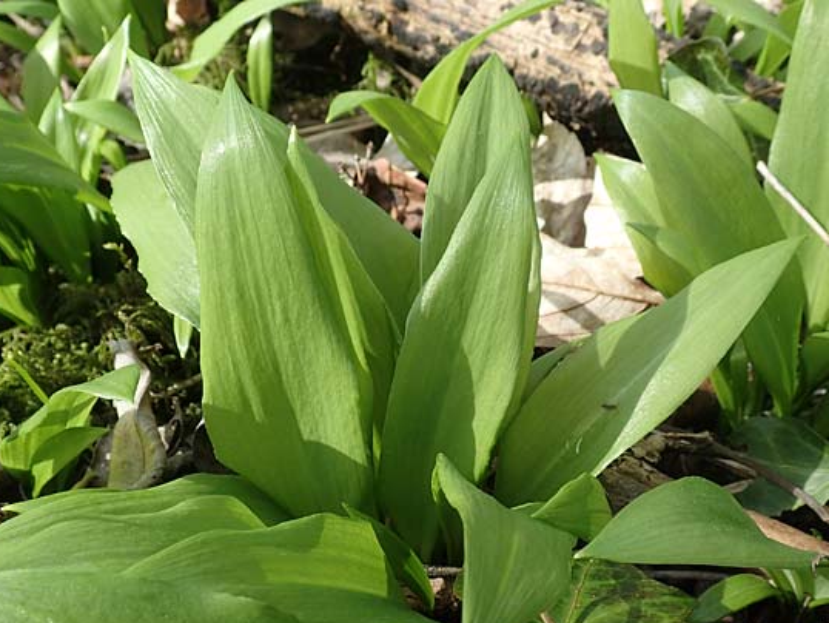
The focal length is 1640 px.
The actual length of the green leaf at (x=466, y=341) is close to 0.132 meters.
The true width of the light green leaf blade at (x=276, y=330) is 0.040 meters.
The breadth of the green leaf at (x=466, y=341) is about 0.036 meters.
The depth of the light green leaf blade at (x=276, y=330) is 0.458 meters.
